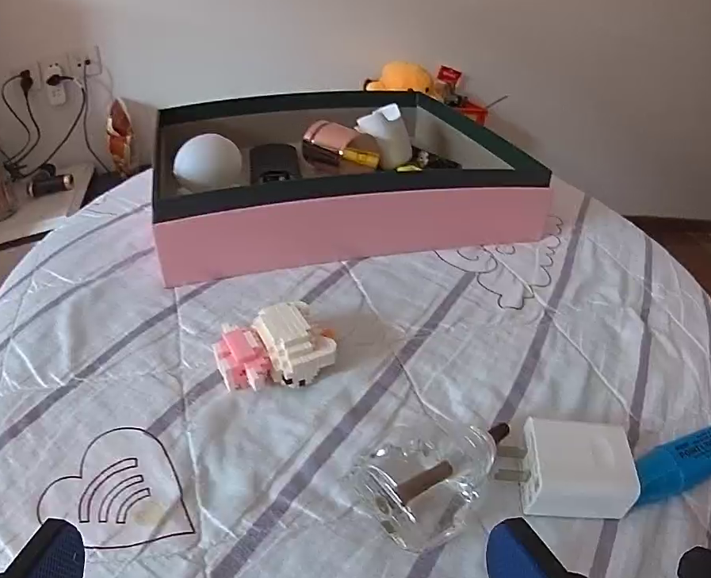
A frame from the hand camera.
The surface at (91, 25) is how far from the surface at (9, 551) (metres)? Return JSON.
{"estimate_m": 1.349}
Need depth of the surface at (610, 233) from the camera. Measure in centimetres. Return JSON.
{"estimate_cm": 39.6}
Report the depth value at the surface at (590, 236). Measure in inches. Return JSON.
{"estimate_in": 15.1}
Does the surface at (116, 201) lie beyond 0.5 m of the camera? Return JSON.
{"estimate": false}
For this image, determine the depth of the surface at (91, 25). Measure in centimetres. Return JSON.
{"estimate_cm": 104.3}
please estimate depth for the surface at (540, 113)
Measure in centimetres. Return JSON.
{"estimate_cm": 165.9}
